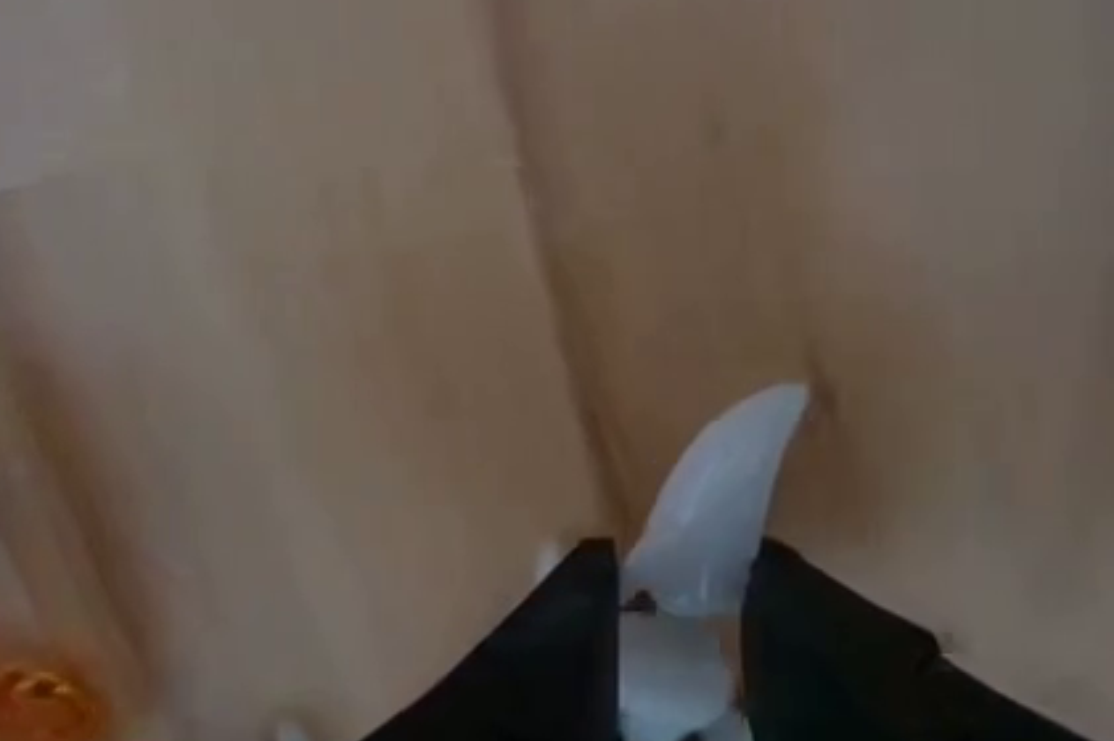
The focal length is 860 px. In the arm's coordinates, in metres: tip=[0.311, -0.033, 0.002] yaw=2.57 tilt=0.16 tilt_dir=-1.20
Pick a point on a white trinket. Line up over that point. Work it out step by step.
White trinket: pixel (713, 496)
Going straight down, the gripper lands at: (699, 589)
Error right in the picture ≈ 0.001 m
Error up in the picture ≈ 0.013 m
Picture right, in the arm's axes = (cos(yaw), sin(yaw)) = (cos(2.57), sin(2.57)) = (-0.841, 0.541)
Picture up, in the arm's axes = (-sin(yaw), cos(yaw)) = (-0.541, -0.841)
Move = error right × picture right + error up × picture up = 0.001 × (-0.841, 0.541) + 0.013 × (-0.541, -0.841) = (-0.008, -0.010) m
Goal = tip + move = (0.311, -0.033) + (-0.008, -0.010) = (0.303, -0.043) m
Length of the move = √((-0.008)² + (-0.010)²) = 0.013 m
Already lined up (within 0.02 m)? 0.013 < 0.02, so yes
